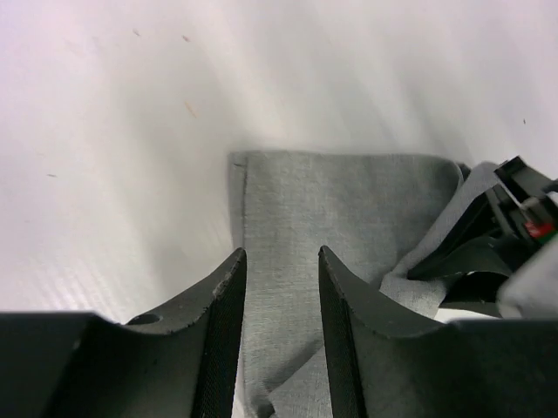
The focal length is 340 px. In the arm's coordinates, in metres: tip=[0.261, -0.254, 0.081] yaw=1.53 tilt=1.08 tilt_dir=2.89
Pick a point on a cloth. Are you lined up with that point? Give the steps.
Cloth: at (369, 206)
Going straight down, the gripper lands at: (240, 257)
Error right in the image ≈ 0.099 m
Error up in the image ≈ 0.038 m
Image right, in the arm's axes = (cos(yaw), sin(yaw)) = (cos(1.53), sin(1.53)) = (0.041, 0.999)
Image up, in the arm's axes = (-sin(yaw), cos(yaw)) = (-0.999, 0.041)
Move = error right * image right + error up * image up = 0.099 * (0.041, 0.999) + 0.038 * (-0.999, 0.041) = (-0.034, 0.100) m
Target = tip + move = (0.261, -0.254) + (-0.034, 0.100) = (0.227, -0.154) m
Distance to move = sqrt((-0.034)^2 + 0.100^2) = 0.106 m
Lined up (within 0.02 m)? 0.106 >= 0.02, so no
